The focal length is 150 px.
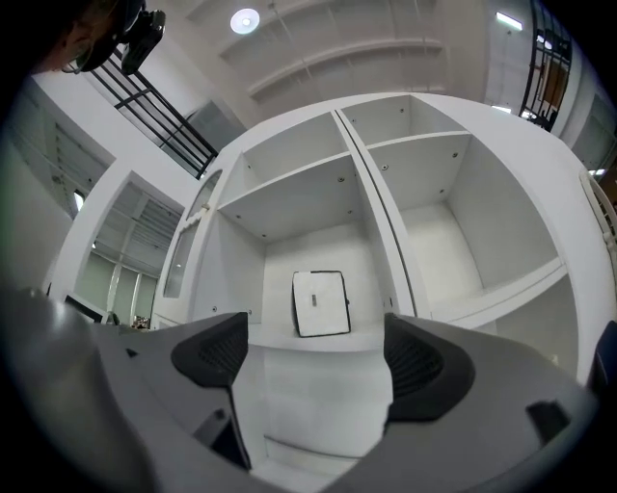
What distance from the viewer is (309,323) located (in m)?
0.170

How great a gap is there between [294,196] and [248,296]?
1.094 ft

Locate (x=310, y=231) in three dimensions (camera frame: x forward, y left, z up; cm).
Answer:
(51.2, 0.0, 4.9)

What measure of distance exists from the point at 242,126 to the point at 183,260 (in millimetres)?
3269

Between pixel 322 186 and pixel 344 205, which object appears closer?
pixel 322 186

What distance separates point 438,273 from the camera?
0.312m

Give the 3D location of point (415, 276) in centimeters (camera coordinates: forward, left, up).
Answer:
(13.9, -11.5, -3.5)

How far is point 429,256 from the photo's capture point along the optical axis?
0.338 m

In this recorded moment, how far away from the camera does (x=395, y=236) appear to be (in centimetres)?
16.7

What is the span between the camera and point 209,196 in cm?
47.2

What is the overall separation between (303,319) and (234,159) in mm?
620

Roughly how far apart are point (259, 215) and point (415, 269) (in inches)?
15.91

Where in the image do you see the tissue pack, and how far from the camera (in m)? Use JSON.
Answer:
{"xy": [320, 303], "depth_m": 0.184}

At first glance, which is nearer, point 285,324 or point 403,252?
point 403,252

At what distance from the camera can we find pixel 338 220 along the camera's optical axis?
18.07 inches

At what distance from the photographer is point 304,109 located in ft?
4.228

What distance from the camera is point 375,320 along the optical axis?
1.107 ft

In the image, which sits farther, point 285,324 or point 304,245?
point 304,245
